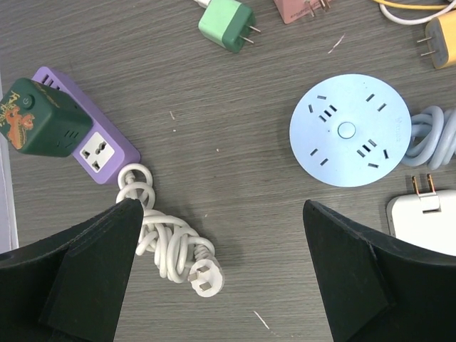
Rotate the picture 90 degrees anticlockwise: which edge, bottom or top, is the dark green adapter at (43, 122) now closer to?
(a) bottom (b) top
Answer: (a) bottom
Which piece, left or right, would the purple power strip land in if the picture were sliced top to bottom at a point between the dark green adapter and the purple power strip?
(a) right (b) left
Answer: (a) right
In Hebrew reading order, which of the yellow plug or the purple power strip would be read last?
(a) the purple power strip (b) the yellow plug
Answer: (a) the purple power strip
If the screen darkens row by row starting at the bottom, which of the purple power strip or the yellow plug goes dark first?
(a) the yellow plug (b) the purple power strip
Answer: (b) the purple power strip
